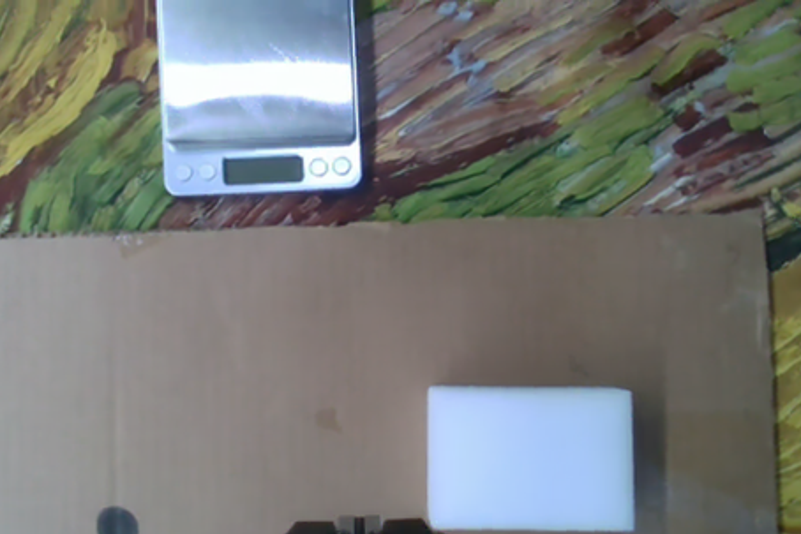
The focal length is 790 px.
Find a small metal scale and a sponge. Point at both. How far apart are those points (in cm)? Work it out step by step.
Small metal scale: at (260, 117), depth ≈ 42.4 cm
Sponge: at (531, 448), depth ≈ 39.4 cm
Difference in the image plane ≈ 22.0 cm
Depth difference = 42.4 - 39.4 = 3.0 cm
Distance = √(difference in the image plane² + depth difference²) = √(22.0² + 3.0²) = 22.2 cm
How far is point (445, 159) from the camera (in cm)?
43.5
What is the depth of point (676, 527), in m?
0.425
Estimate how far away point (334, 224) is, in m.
0.433
